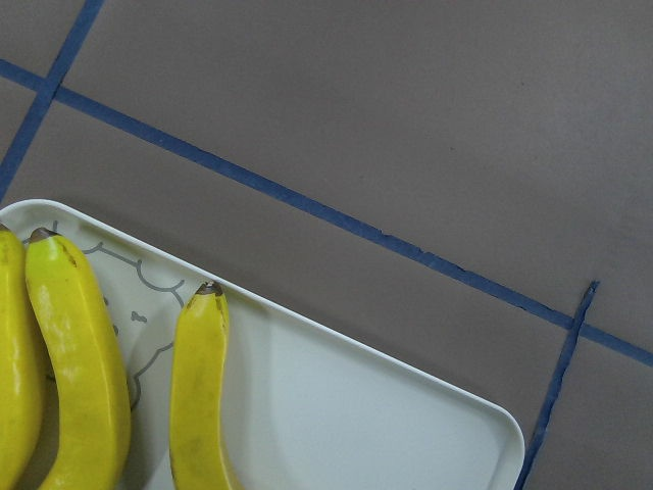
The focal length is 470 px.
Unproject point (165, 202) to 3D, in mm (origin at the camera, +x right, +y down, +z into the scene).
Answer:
(-104, -29, 307)

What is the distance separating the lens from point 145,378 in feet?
0.972

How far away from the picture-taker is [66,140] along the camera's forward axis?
29.7cm

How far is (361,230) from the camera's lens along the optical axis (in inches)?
12.99

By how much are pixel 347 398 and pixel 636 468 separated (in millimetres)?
239

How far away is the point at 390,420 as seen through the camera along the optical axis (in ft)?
1.063

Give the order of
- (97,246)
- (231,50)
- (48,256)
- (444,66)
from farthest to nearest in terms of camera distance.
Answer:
(444,66) > (231,50) > (97,246) > (48,256)

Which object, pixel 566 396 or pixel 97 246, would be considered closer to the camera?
pixel 97 246

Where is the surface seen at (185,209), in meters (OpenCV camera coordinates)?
(-0.092, -0.025, 0.309)

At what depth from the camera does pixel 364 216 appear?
331mm

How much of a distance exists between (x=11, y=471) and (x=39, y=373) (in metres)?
0.052

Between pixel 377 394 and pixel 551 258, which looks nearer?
pixel 377 394

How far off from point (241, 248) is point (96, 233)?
0.089m

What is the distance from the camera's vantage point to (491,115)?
0.352 meters

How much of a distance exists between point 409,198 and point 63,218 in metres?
0.225

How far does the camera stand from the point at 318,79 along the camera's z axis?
0.329 metres

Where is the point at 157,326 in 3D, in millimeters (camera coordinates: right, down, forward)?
(-107, 49, 299)

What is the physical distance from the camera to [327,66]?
1.084 ft

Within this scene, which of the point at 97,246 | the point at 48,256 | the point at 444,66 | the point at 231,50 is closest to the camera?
the point at 48,256

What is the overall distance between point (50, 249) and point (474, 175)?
0.280 m

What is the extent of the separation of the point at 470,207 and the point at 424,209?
3.5cm

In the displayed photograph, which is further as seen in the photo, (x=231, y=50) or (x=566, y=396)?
(x=566, y=396)

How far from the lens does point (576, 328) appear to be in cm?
35.8
